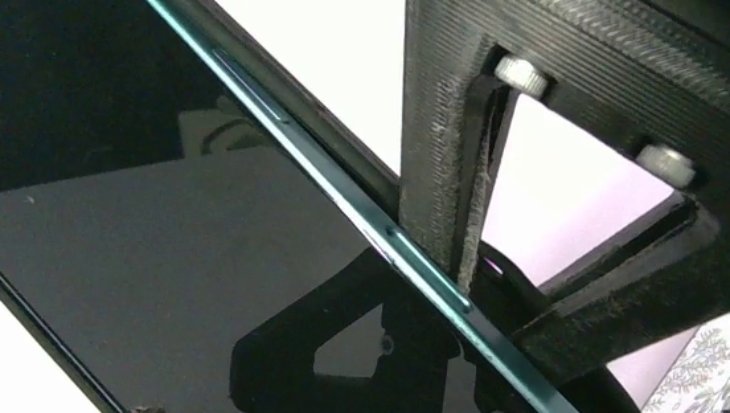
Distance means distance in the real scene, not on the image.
Input: How far do you reckon pixel x=109, y=372 is from pixel x=430, y=76?
Output: 3.6 in
Input: Pixel x=142, y=346 and pixel x=430, y=76: which is further from the camera?
Output: Pixel x=142, y=346
Input: I want the one farther from the camera, pixel x=689, y=396 or pixel x=214, y=48.
Output: Pixel x=689, y=396
Input: Is it pixel x=109, y=372 or pixel x=530, y=303 that's closer to the camera?
Output: Pixel x=530, y=303
Input: Compute the norm of the vector from pixel x=689, y=396 to pixel x=114, y=298.
Output: 19.2 in
Input: Give me the depth of pixel x=114, y=298.
Output: 4.6 in
Input: Please give distance of pixel x=142, y=346 from pixel x=214, y=48.
Output: 2.4 in
